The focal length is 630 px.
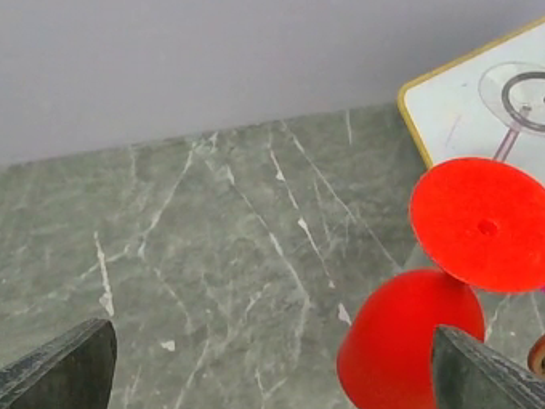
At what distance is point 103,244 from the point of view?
660mm

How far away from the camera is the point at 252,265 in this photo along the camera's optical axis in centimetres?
66.2

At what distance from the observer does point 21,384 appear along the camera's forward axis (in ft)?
0.326

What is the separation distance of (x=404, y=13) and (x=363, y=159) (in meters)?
0.175

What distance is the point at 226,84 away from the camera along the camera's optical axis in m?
0.737

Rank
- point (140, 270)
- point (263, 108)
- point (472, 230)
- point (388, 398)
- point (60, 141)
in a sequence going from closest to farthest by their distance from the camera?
point (472, 230) → point (388, 398) → point (140, 270) → point (60, 141) → point (263, 108)

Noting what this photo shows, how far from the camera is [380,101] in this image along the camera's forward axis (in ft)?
2.786

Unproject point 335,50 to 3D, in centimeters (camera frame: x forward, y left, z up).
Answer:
(75.4, -7.5, 17.9)

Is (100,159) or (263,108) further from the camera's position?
(263,108)

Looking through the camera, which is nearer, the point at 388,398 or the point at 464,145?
the point at 388,398

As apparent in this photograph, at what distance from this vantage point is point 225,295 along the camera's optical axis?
635 millimetres

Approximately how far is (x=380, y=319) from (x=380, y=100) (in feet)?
1.779

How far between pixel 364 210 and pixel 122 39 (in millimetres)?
321

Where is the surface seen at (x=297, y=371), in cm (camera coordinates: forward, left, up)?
(59.0, -2.4, -15.9)

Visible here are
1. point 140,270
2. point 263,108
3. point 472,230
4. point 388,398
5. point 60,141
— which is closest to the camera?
point 472,230

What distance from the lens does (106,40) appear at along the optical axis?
642mm

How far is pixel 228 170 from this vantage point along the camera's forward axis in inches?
29.32

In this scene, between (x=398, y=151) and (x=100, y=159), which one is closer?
(x=100, y=159)

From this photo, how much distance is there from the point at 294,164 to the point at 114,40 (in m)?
0.248

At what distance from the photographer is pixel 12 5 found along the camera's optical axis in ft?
1.913

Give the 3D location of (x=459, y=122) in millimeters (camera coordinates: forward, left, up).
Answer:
(677, -199, 86)

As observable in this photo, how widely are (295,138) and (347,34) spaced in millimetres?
137

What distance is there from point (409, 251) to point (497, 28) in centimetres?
32.8
